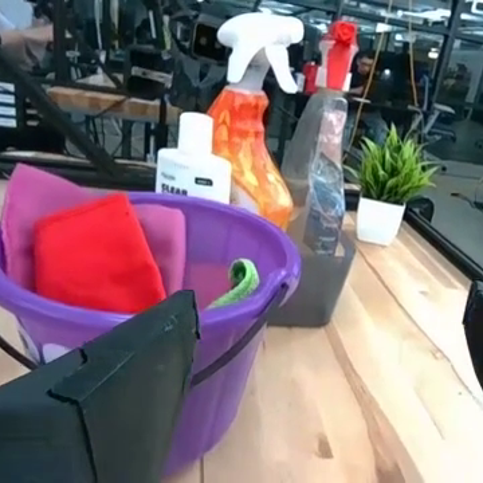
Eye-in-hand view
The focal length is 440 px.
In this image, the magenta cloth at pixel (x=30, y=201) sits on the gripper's left.
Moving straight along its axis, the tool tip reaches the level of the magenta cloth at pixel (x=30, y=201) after 13.3 cm.
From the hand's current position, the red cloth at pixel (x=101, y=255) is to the left.
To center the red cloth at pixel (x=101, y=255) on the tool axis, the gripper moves 11.4 cm left and 3.3 cm down.
